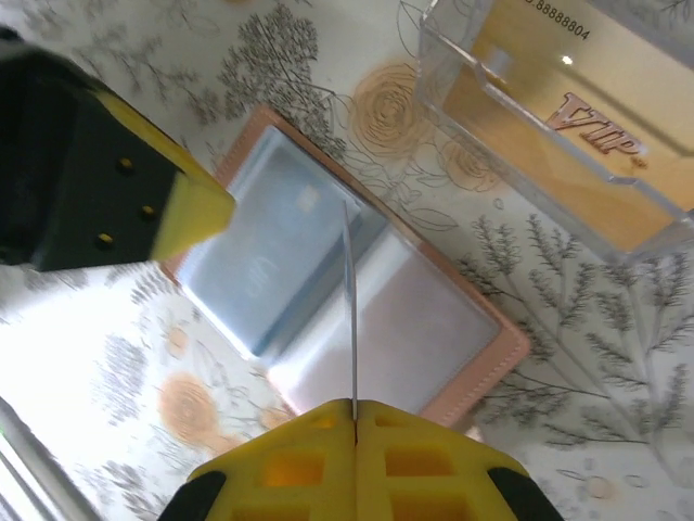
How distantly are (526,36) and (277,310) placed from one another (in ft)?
0.469

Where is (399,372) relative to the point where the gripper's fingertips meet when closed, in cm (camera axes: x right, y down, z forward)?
(2.0, 1.2, 8.5)

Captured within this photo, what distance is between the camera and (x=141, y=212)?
0.144m

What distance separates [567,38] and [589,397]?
0.129m

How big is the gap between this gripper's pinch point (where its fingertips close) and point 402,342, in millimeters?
86

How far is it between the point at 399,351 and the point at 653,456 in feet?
0.336

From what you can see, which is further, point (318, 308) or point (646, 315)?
point (318, 308)

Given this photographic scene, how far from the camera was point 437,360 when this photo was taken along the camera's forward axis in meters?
0.171

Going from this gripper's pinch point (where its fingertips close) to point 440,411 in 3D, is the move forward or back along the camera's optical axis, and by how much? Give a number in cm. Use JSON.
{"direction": "forward", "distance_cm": 7.8}

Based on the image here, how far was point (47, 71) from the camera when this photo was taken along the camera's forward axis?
0.435 feet

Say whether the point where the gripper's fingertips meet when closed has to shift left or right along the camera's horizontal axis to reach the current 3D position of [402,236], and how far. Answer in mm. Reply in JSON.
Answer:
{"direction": "right", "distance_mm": 21}

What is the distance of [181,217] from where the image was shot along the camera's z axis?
0.492 ft

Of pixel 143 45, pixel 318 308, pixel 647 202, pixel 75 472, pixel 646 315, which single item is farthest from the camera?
pixel 75 472

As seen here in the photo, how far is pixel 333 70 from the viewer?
189 mm

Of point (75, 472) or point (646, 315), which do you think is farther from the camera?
point (75, 472)

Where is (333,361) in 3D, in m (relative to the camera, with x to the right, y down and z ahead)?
(-0.008, 0.046, 0.191)

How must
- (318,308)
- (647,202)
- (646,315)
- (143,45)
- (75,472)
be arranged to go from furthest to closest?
1. (75,472)
2. (143,45)
3. (318,308)
4. (646,315)
5. (647,202)

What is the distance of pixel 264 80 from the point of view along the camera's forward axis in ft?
0.662

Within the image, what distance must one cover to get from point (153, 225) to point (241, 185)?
0.059 meters

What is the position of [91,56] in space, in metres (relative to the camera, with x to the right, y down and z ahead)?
(-0.148, -0.116, 0.239)

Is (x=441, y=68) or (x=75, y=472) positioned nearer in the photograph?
(x=441, y=68)

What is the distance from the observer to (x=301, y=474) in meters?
0.072

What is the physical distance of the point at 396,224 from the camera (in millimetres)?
180

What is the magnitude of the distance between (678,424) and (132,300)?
10.47 inches

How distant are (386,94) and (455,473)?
0.157 meters

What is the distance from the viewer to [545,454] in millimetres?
172

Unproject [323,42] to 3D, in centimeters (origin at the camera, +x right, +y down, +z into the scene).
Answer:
(-1.2, -9.8, 18.9)
